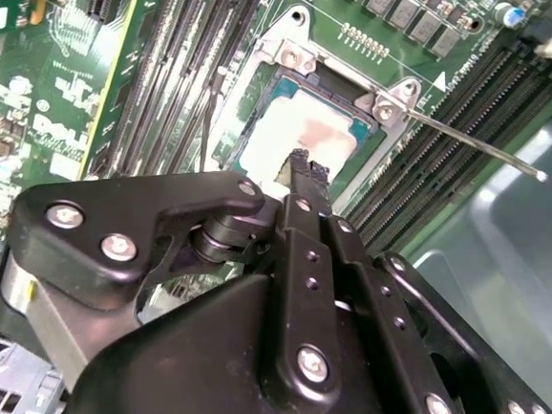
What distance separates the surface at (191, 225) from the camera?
10.0cm.

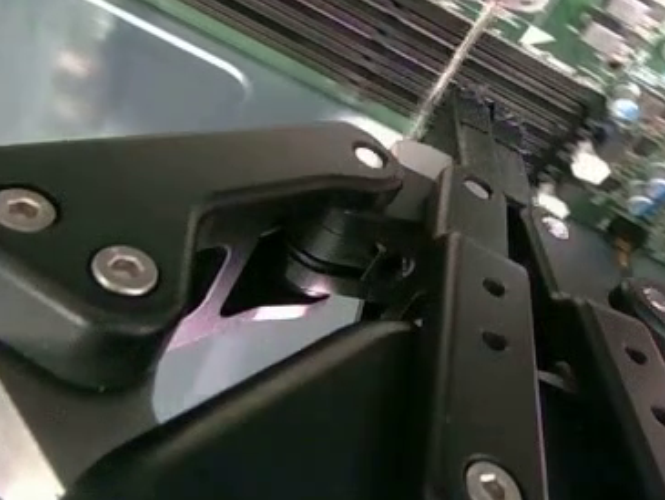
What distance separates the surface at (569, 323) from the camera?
9.6cm.

